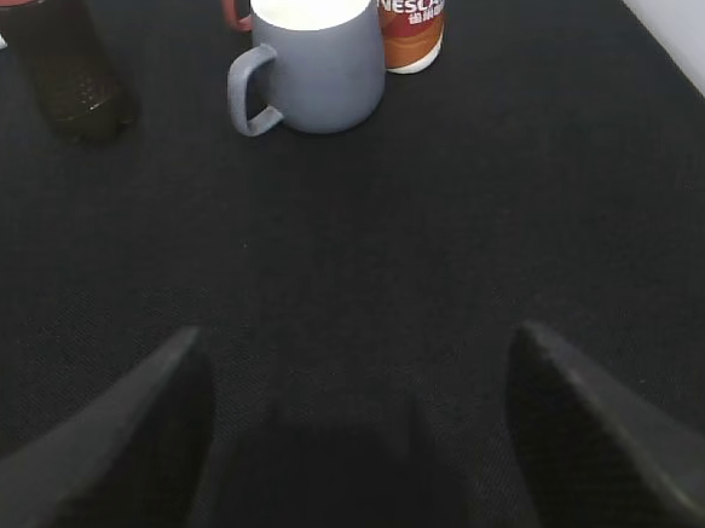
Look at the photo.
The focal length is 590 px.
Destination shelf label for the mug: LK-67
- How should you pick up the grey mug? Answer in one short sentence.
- Grip it firmly by the handle or sides and keep it upright.
- Is the grey mug near (311, 57) in front of the surface at (606, 313), as seen from the camera?
- No
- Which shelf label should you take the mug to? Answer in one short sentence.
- The mug should go to the shelf labelled LK-67.
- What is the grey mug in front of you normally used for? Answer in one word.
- Drinking
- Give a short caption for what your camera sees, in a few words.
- Grey mug and Nescafe container on black surface
